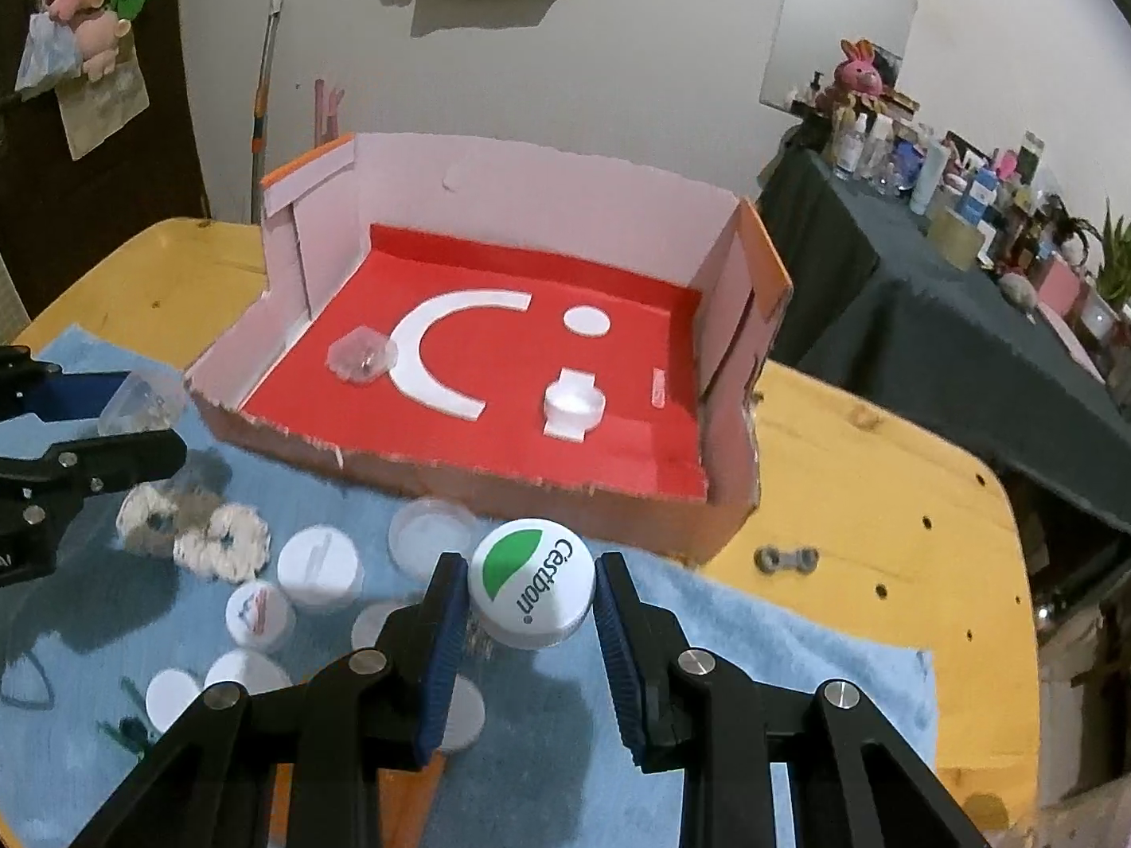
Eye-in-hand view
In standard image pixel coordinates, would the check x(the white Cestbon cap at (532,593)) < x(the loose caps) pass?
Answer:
no
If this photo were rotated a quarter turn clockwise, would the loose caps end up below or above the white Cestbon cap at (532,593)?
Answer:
above
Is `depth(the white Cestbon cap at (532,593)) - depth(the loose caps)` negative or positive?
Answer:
negative
